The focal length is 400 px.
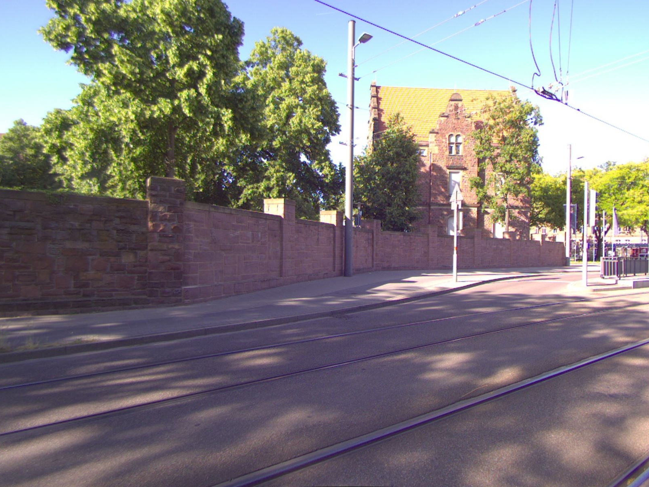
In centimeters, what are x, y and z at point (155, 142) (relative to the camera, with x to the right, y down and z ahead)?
(-742, -429, 1830)

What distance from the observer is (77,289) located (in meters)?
8.49

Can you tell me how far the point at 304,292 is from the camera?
11140mm

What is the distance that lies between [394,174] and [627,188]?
37382mm

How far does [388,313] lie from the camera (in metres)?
8.96

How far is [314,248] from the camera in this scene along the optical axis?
15.4m

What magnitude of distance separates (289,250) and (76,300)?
20.9 ft

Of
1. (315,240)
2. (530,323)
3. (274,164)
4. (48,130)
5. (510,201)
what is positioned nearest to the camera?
(530,323)

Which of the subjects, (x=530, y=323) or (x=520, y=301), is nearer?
(x=530, y=323)

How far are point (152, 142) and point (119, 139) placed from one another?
109 inches

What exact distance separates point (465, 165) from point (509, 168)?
23.4 feet

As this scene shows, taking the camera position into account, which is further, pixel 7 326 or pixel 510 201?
pixel 510 201

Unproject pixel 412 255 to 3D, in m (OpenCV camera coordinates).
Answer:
(5.20, 0.70, 23.26)

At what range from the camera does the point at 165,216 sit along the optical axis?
9.16 m

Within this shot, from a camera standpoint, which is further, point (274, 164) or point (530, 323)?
point (274, 164)

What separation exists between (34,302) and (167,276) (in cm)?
236

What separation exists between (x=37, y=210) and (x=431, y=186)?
38.9 meters

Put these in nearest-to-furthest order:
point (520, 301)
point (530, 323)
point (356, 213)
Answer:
point (530, 323) → point (520, 301) → point (356, 213)

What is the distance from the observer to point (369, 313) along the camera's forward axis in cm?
889

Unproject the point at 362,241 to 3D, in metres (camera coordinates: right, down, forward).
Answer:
(1.89, -0.08, 19.85)

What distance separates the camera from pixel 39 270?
322 inches

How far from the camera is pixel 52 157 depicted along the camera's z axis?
17.7 metres

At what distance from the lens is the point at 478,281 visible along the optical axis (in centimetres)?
1727
